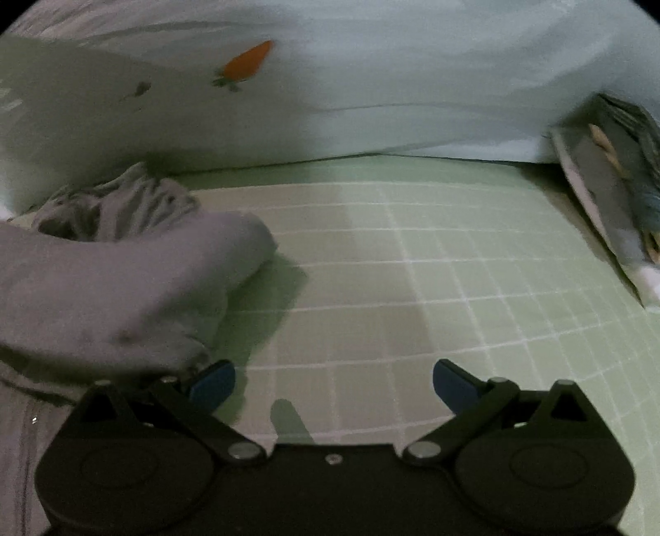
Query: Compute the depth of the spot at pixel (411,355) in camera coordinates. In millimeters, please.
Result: 200 mm.
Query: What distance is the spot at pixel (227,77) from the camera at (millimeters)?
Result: 244 mm.
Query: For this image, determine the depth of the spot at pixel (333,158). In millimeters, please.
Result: 396 mm.
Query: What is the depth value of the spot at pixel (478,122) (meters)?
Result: 0.333 m.
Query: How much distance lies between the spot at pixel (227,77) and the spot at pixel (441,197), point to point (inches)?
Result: 10.9 in.
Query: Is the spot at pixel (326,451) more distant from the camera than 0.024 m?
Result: Yes.
